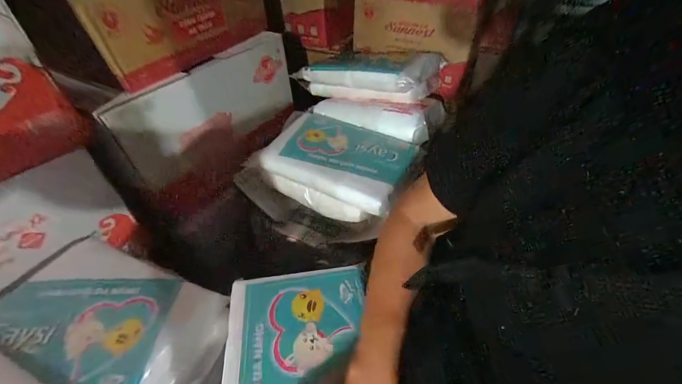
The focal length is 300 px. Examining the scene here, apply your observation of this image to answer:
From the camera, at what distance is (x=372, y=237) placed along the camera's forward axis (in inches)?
23.17

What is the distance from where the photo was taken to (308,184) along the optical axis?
607 millimetres

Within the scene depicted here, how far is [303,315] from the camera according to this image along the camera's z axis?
405 mm

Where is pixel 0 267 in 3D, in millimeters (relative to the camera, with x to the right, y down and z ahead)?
(-553, 122, 479)

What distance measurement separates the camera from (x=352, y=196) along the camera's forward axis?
1.897 feet

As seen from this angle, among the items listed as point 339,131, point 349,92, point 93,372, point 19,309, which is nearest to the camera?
point 93,372

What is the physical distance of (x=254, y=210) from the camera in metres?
0.712

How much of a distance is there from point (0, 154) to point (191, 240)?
0.331 m

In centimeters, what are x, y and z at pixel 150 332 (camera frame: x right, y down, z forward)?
(-25.8, 19.0, 39.9)

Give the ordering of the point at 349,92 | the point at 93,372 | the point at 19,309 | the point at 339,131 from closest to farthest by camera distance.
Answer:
the point at 93,372 → the point at 19,309 → the point at 339,131 → the point at 349,92

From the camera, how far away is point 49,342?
15.23 inches

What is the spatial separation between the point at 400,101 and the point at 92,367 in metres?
0.720

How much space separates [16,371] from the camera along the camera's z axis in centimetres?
33.4

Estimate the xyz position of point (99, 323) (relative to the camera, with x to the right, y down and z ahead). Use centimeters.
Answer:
(-33.0, 17.9, 40.4)

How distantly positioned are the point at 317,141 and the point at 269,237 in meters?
0.252

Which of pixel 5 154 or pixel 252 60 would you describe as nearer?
pixel 5 154

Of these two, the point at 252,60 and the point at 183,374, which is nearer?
the point at 183,374

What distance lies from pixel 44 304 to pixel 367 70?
27.34 inches

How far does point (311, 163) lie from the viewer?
61.0 cm

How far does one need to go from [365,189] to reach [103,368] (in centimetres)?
45.5

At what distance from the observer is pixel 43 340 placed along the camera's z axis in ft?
1.276

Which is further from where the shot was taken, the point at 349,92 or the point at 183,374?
the point at 349,92

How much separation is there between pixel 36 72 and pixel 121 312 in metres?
0.356
